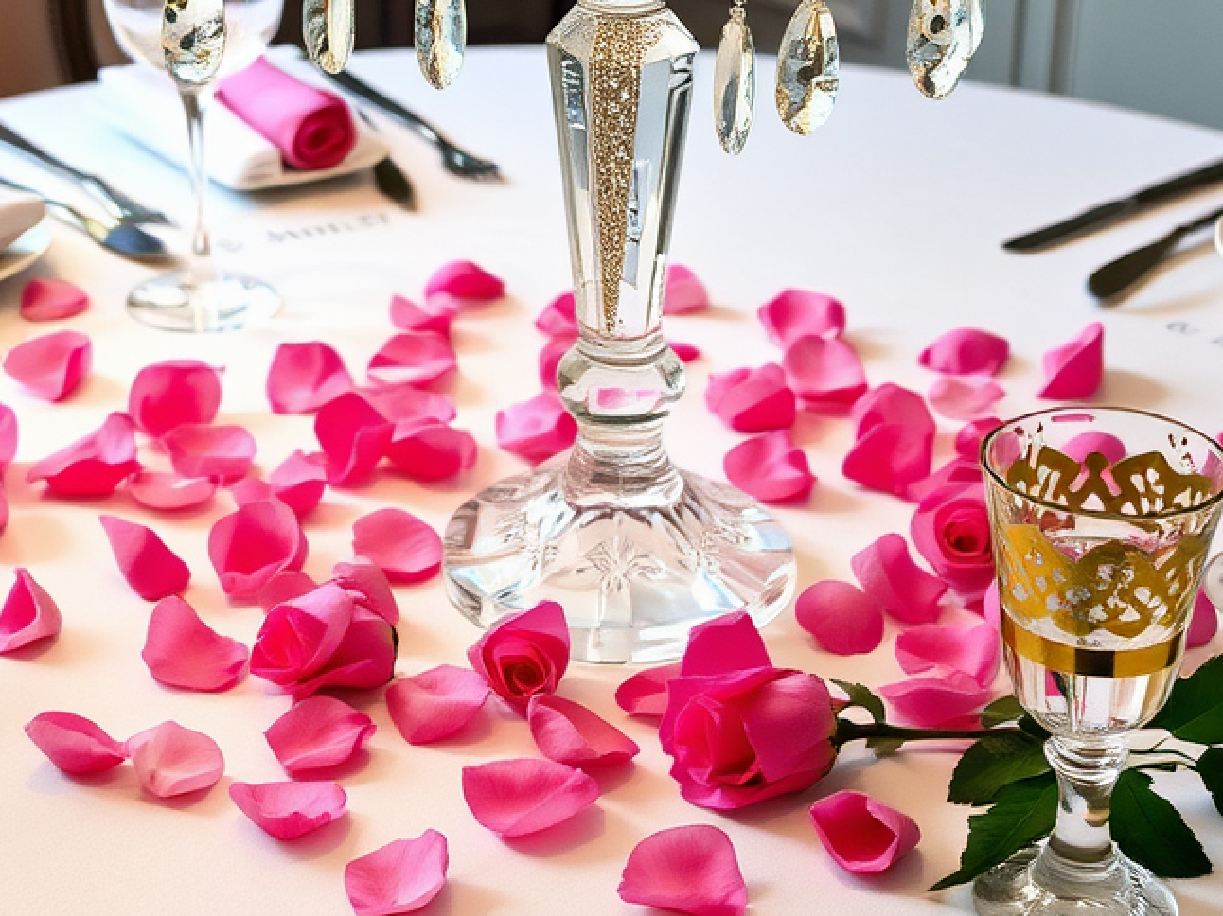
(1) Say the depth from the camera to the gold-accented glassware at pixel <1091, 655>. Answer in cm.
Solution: approx. 101.0 cm
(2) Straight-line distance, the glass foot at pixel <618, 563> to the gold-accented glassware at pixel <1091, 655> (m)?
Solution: approx. 0.244 m
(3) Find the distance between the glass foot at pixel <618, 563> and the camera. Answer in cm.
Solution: approx. 121.8 cm
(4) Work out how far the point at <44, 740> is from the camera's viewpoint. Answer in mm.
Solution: approx. 1122 mm
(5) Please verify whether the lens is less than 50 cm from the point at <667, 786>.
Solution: no
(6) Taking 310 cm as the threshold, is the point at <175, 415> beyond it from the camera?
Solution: no
